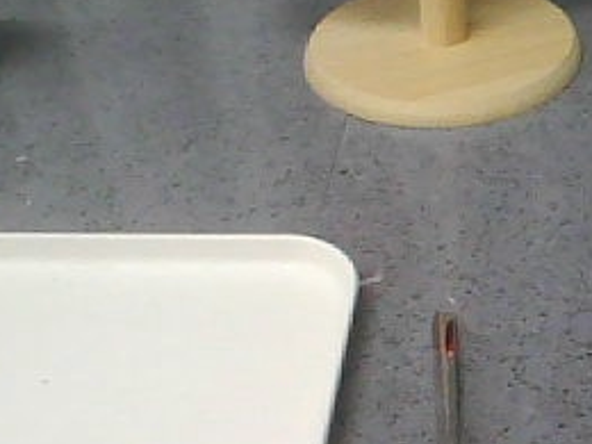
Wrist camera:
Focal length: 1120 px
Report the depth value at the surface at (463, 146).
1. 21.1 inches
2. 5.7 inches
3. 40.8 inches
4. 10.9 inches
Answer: 1
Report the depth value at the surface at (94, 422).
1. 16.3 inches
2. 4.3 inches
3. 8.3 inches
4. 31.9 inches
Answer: 1
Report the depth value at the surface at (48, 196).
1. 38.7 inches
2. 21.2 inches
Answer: 2
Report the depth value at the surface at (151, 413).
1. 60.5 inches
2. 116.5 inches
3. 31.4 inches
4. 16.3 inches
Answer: 4
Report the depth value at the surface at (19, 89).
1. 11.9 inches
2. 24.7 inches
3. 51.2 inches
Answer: 2
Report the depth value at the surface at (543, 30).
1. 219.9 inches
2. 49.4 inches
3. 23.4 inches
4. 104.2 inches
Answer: 3
